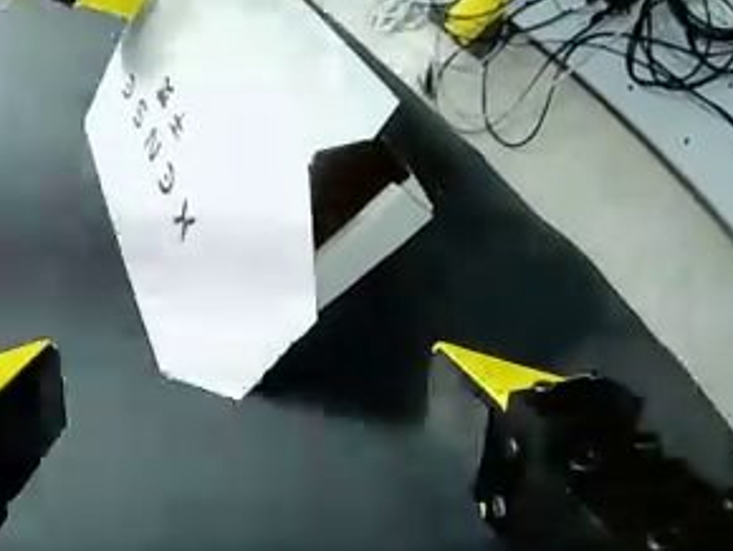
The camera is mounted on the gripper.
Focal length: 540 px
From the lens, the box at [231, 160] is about 20.3 centimeters away.
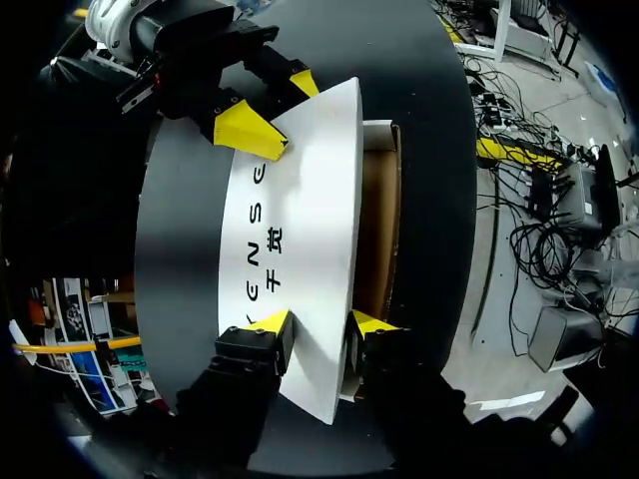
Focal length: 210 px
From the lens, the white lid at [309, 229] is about 10.0 centimeters away.
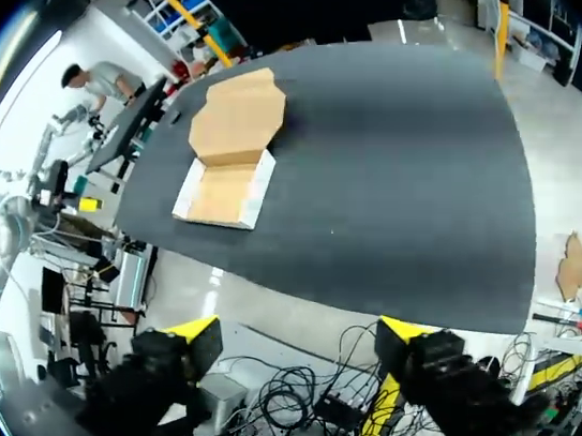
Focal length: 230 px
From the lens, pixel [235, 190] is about 44.0 centimeters away.
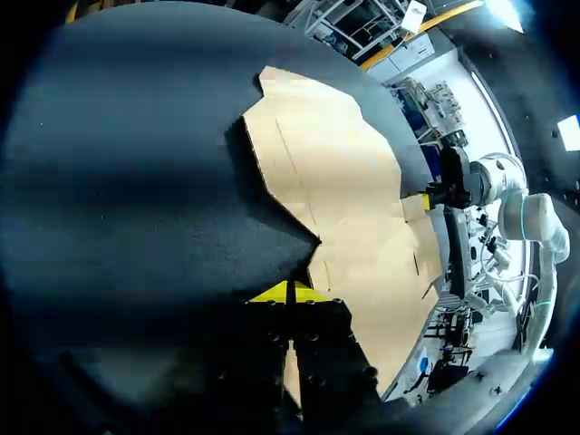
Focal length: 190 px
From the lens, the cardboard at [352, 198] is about 18.0 centimeters away.
